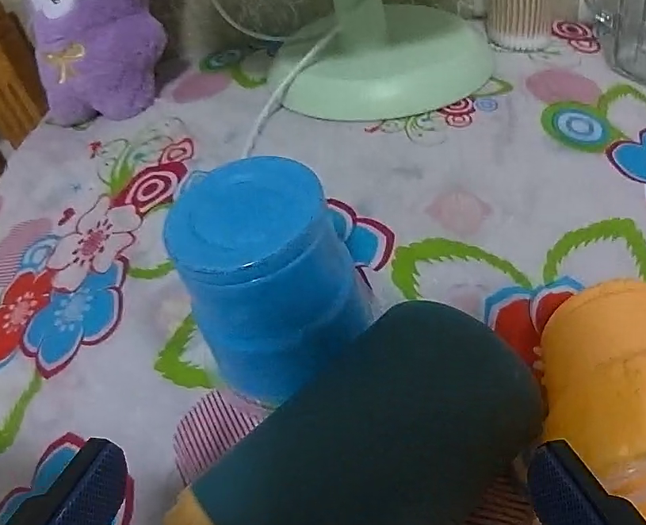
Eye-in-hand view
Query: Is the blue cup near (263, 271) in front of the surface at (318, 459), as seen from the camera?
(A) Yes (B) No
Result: B
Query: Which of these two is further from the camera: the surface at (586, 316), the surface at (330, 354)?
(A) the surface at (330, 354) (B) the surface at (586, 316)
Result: A
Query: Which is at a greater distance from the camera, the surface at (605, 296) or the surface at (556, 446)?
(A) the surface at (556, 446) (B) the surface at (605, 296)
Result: B
